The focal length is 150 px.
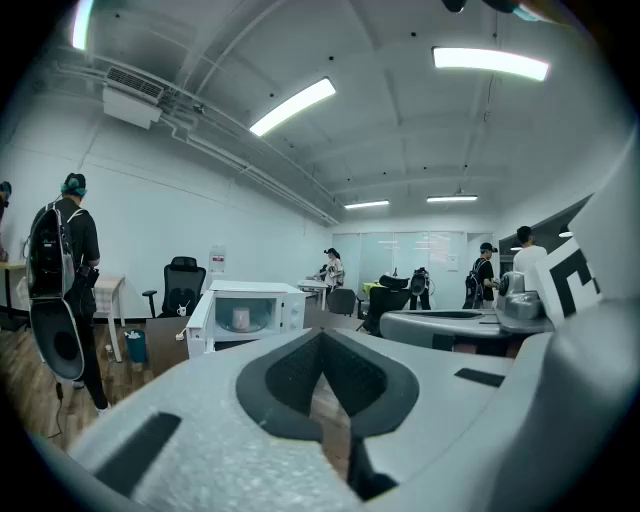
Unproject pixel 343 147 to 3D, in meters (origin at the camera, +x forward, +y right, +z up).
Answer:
(2.713, 0.478, 2.203)

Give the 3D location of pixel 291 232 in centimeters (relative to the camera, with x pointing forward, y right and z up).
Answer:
(400.5, -77.7, 58.8)

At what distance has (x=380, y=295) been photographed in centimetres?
158.0

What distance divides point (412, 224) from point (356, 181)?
2.163 m

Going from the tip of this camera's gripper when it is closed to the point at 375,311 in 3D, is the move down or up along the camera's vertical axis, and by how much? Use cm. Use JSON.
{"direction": "down", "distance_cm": 62.9}

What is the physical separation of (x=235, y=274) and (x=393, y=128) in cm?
412.0

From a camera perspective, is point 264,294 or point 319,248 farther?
point 319,248

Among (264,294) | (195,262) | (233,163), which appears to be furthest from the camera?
(233,163)

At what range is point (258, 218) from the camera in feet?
10.189

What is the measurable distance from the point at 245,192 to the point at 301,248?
2156 mm

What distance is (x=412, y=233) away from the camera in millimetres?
4175

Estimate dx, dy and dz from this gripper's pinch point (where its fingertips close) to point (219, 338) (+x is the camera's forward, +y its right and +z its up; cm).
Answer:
(41.7, -43.9, -30.8)

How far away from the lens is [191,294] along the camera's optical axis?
54.44 inches

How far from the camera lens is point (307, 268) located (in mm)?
4594

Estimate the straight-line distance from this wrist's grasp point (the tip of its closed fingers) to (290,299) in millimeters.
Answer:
625

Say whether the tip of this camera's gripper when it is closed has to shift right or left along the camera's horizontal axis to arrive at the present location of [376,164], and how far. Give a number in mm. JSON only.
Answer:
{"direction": "right", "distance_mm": 1406}

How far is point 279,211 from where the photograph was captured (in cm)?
361.0

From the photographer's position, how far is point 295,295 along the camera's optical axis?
0.707m

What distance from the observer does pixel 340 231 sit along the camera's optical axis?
209.75 inches

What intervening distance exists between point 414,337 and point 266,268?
3.481 metres

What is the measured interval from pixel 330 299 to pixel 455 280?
3876mm

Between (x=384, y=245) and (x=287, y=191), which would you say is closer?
(x=287, y=191)

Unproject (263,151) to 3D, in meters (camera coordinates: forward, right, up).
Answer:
(2.497, -1.100, 1.997)

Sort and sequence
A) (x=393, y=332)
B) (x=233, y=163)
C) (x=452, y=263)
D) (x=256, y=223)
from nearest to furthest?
(x=393, y=332) < (x=233, y=163) < (x=256, y=223) < (x=452, y=263)

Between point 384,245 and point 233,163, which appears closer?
point 233,163

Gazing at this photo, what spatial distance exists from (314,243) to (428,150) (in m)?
3.998

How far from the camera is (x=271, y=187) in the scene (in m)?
2.937
